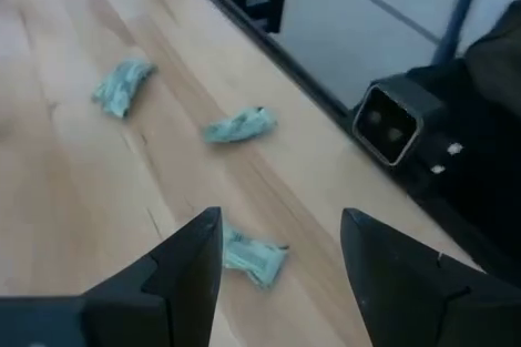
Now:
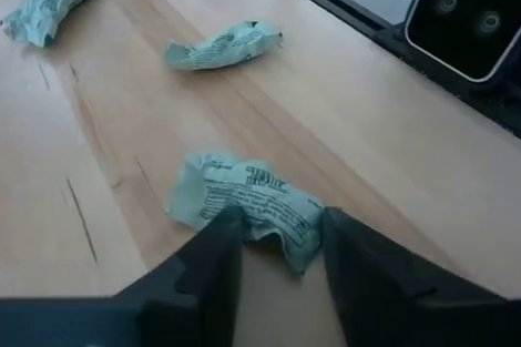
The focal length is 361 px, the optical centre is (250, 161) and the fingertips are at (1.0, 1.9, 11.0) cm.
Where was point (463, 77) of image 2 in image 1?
[383, 161]
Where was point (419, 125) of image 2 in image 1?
[357, 189]
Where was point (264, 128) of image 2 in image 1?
[263, 186]
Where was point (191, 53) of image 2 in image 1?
[218, 131]
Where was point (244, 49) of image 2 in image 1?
[252, 129]
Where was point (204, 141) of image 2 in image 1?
[227, 193]
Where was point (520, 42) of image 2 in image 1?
[409, 149]
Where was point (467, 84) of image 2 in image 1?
[387, 165]
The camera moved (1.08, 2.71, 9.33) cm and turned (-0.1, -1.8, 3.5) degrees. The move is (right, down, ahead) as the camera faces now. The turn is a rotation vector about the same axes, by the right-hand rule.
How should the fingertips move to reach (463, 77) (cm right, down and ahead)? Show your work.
Match in image 1: (383, 161)
Lens distortion: small
Corrected for the turn = (383, 161) rotated by (0.1, 1.8, -3.5) degrees = (396, 152)
Shift in y = 152 − 77 = 75 px
Pixels from centre = 152 − 161 = -9 px
Depth = (focal length × move down − pixels from centre × move ahead) ÷ shift = (361 × 2.71 − (-9) × 9.33) ÷ 75 = (978.31 − (-83.97)) ÷ 75 = 1062.28 ÷ 75 = 14.2 cm
Right of the camera = (x − centre x) × depth ÷ focal length = (463 − 250) × 14.2 ÷ 361 = 8.4 cm
Down from the camera = (y − centre y) × depth ÷ focal length = (77 − 161) × 14.2 ÷ 361 = -3.3 cm
From the fingertips = (right, down, depth) − fingertips = (8.4, -3.3, 14.2) − (1.0, 1.9, 11.0) = (7.4, -5.2, 3.2) cm
Is that point where the fingertips would close? no
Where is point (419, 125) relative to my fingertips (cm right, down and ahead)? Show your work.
Match in image 1: (357, 189)
Lens distortion: small
Corrected for the turn = (357, 189) rotated by (0.1, 1.8, -3.5) degrees = (371, 182)
Shift in y = 182 − 125 = 57 px
Pixels from centre = 182 − 161 = 21 px
Depth = (focal length × move down − pixels from centre × move ahead) ÷ shift = (361 × 2.71 − 21 × 9.33) ÷ 57 = (978.31 − 195.93) ÷ 57 = 782.38 ÷ 57 = 13.7 cm
Right of the camera = (x − centre x) × depth ÷ focal length = (419 − 250) × 13.7 ÷ 361 = 6.4 cm
Down from the camera = (y − centre y) × depth ÷ focal length = (125 − 161) × 13.7 ÷ 361 = -1.4 cm
From the fingertips = (right, down, depth) − fingertips = (6.4, -1.4, 13.7) − (1.0, 1.9, 11.0) = (5.4, -3.3, 2.7) cm
Is that point where the fingertips would close? no
